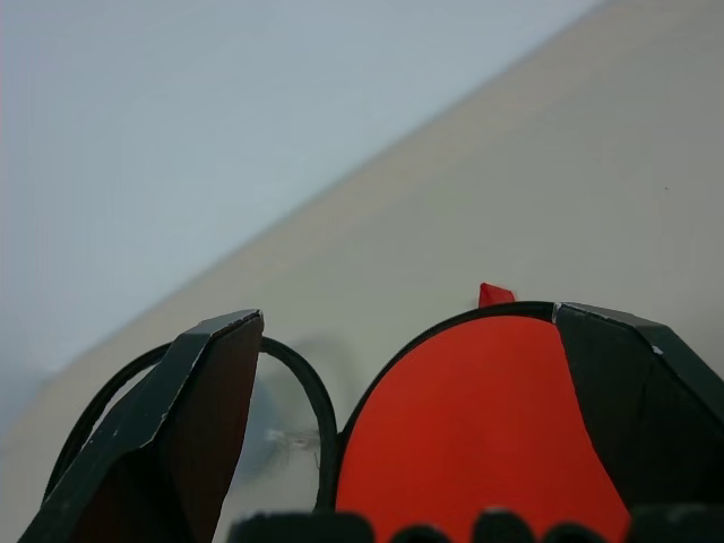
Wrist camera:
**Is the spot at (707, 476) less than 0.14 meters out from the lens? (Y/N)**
Y

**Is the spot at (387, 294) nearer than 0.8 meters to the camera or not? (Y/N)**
Y

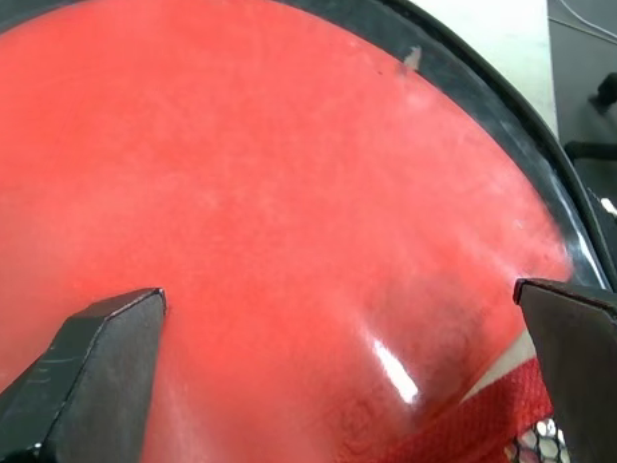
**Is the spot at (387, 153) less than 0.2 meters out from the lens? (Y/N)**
Y

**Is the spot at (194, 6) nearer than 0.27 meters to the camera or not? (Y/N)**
Y

